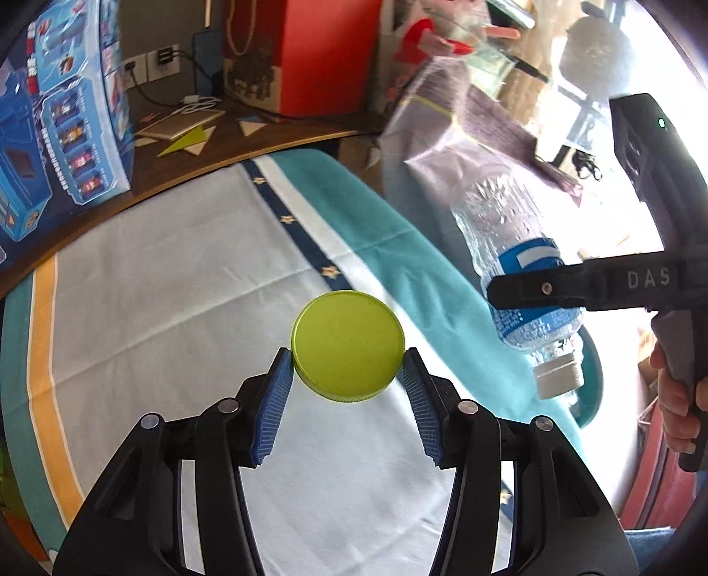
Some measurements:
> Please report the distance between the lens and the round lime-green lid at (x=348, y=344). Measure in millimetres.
122 millimetres
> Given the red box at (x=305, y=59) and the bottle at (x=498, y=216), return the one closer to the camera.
The bottle
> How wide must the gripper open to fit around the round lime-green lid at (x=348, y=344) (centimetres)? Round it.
5 centimetres
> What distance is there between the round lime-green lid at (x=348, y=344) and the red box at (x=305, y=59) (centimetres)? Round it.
47 centimetres
